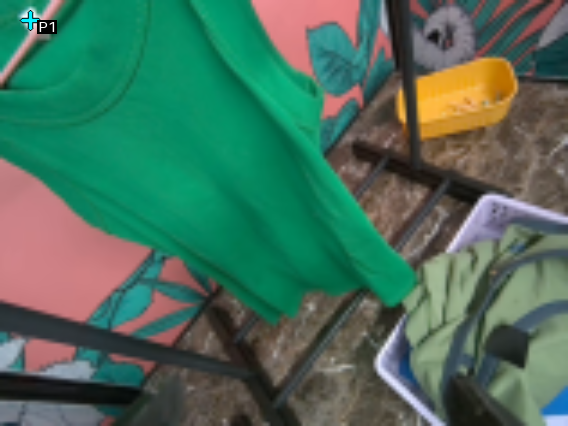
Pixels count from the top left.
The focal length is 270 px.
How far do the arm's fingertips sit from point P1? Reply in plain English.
11.5 inches from the fingertips.
